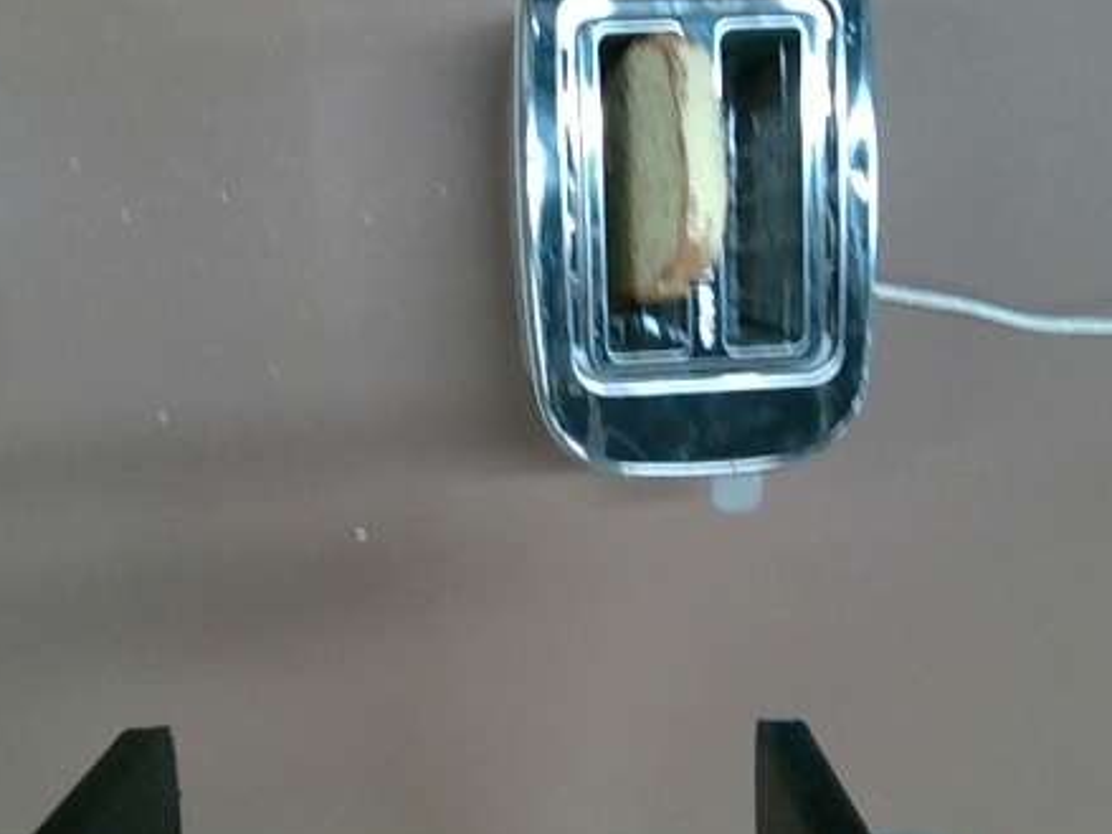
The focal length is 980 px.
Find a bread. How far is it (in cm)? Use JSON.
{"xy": [664, 115], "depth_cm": 39.0}
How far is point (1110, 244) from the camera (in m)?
0.611
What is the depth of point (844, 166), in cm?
42.3
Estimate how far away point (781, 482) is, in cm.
62.1
